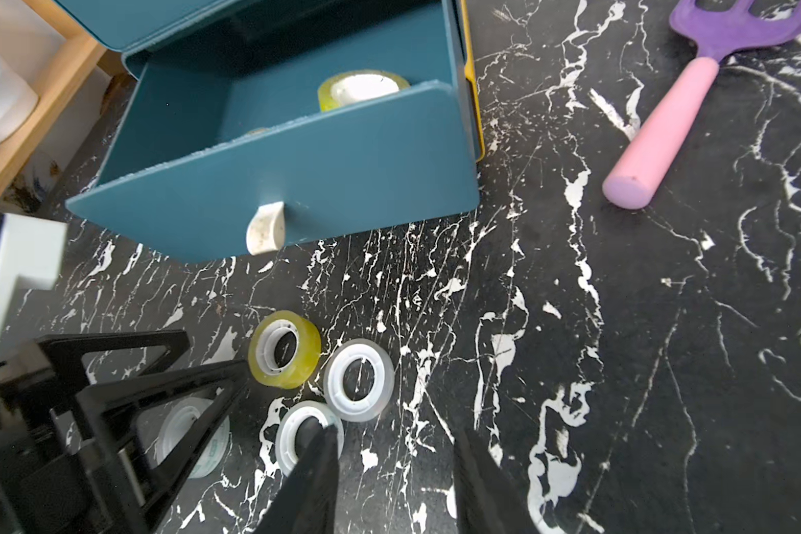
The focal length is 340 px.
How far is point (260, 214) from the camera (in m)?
0.150
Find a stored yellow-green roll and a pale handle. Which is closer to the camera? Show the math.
Stored yellow-green roll: at (283, 376), depth ≈ 22.9 cm
Pale handle: at (640, 169), depth ≈ 19.1 cm
Comparison: 19.1 < 22.9
Closer: pale handle
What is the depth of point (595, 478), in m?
0.164
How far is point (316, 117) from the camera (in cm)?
11.3
